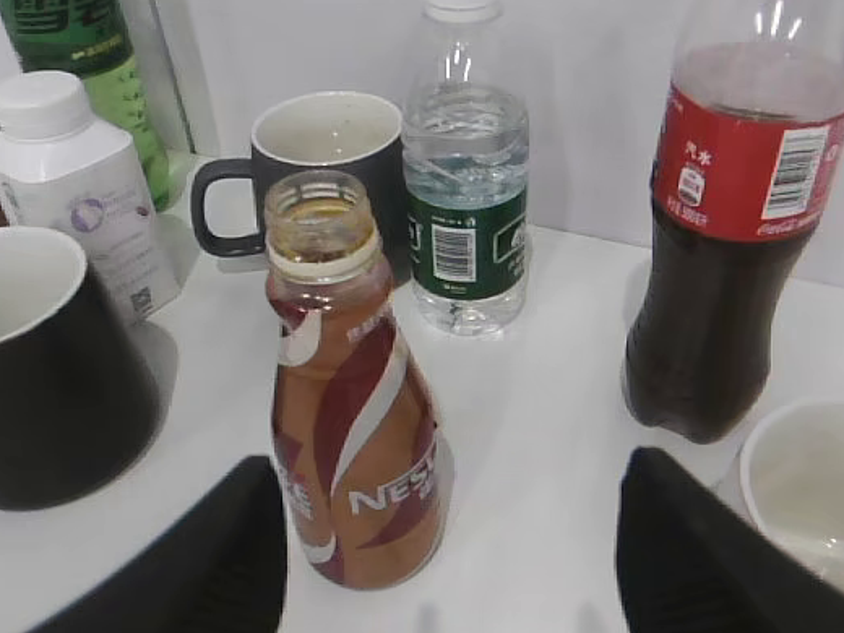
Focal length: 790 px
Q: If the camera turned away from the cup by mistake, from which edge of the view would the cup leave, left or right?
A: Left
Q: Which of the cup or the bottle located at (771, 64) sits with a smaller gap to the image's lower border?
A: The cup
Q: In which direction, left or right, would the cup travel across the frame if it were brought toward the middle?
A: Right
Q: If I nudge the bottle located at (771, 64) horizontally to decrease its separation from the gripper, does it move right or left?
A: Left
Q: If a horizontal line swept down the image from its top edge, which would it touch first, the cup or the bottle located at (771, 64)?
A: The bottle
